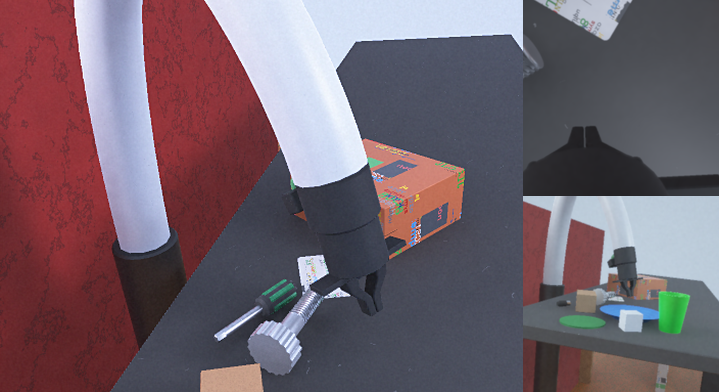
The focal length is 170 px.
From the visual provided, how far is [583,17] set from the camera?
9.8 centimetres

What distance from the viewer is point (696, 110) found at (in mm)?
178

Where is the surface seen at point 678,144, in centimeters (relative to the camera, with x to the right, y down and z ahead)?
(6.0, 5.0, 19.9)

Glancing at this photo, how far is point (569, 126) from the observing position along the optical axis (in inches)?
5.47

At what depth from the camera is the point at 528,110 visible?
0.386ft

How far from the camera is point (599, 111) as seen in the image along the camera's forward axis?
141 millimetres

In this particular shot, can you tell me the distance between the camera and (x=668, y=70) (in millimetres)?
142

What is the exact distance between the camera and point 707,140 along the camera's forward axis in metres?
0.212

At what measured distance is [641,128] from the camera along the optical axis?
0.168 m

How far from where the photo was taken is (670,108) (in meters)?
0.166
